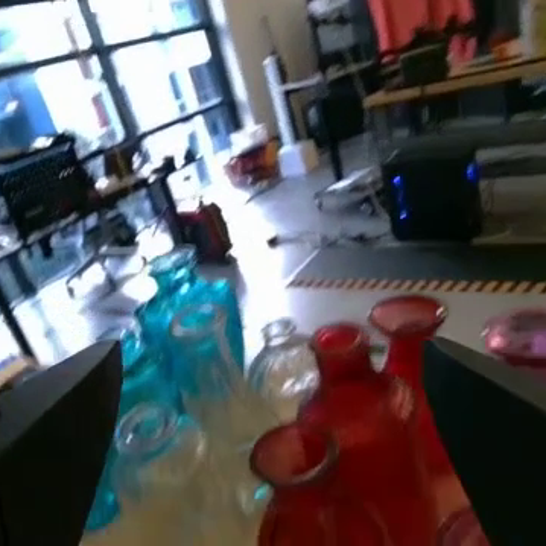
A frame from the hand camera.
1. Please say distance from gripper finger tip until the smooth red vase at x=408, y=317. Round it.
approximately 0.19 m
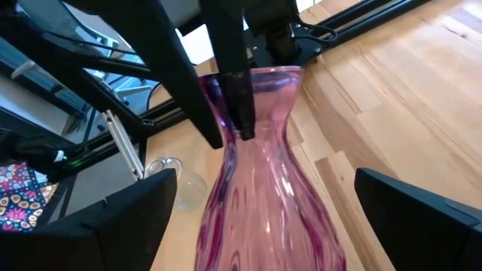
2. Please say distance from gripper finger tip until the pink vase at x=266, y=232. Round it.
approximately 0.03 m
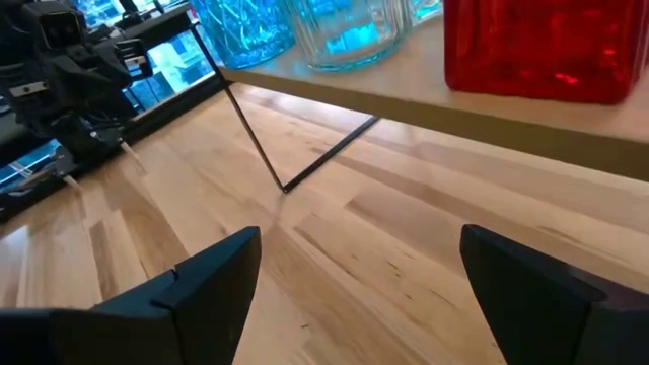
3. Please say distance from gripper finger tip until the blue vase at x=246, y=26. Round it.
approximately 0.18 m
